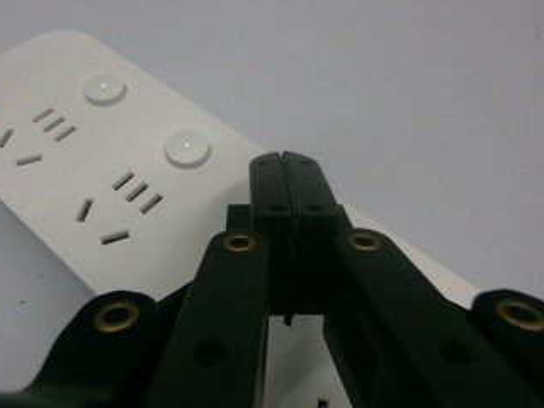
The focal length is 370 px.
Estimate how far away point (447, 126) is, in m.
0.17
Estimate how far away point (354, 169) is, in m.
0.16
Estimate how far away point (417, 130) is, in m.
0.17
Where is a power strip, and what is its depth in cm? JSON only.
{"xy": [113, 165], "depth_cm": 11.7}
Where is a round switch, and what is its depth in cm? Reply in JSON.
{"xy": [106, 89], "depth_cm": 13.2}
